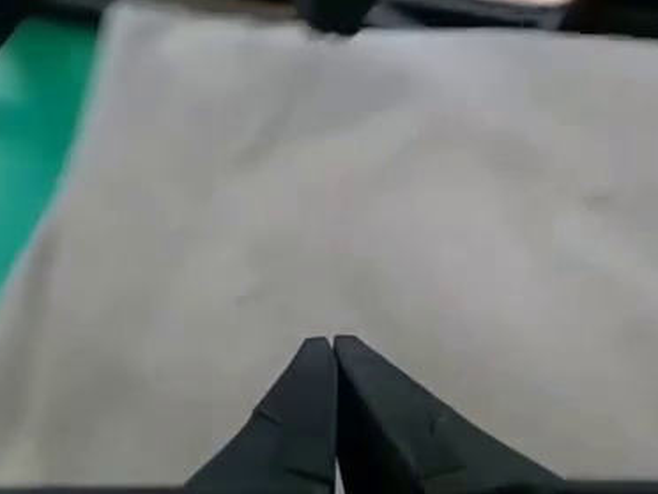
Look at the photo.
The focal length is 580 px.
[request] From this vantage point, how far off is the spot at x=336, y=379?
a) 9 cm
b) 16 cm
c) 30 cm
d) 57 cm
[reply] a
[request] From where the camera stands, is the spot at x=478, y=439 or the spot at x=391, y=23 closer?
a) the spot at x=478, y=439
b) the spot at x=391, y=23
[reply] a
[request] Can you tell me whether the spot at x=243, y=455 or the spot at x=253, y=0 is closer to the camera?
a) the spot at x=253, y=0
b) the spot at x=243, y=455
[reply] b
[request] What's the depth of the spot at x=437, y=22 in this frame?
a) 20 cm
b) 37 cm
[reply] b
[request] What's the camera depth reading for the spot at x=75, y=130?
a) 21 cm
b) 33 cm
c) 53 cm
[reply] b
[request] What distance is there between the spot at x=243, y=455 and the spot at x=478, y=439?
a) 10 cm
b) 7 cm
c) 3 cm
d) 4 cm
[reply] c
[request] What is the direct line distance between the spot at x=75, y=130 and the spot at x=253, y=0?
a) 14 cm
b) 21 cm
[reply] a
